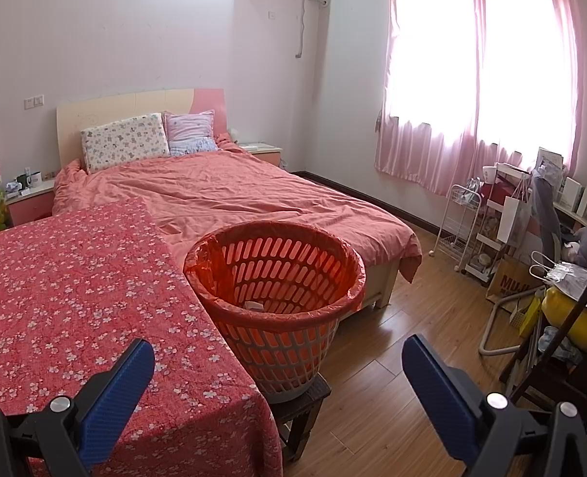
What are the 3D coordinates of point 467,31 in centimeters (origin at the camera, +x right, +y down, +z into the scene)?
(139.8, -166.5, 164.3)

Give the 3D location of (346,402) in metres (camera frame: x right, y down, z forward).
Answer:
(0.205, 0.609, 0.989)

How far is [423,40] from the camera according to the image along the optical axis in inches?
77.82

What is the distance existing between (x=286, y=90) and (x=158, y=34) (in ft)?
4.90

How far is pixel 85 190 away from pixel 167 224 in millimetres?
820

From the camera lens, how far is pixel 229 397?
0.748 feet

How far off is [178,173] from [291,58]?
1.98 m

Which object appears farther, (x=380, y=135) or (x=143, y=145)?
(x=380, y=135)

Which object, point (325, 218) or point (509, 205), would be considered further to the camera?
point (509, 205)

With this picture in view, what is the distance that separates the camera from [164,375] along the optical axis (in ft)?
0.78

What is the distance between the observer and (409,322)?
55.49 inches

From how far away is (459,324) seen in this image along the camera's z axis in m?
1.40

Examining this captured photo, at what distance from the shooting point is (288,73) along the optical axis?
2874 millimetres

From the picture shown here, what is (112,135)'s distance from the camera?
1.84 meters

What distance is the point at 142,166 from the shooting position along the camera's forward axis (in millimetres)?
1850

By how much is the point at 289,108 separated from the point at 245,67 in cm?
72.1

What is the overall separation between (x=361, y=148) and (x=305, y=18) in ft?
5.39

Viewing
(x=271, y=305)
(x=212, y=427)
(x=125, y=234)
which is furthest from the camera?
(x=271, y=305)

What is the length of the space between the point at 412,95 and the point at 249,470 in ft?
8.96

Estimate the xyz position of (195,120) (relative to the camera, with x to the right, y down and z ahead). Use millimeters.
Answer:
(-819, -1013, 2306)

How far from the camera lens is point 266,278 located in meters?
0.61

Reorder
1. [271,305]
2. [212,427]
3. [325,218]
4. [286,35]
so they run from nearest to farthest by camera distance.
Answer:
[212,427] → [271,305] → [325,218] → [286,35]

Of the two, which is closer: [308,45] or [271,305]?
[271,305]
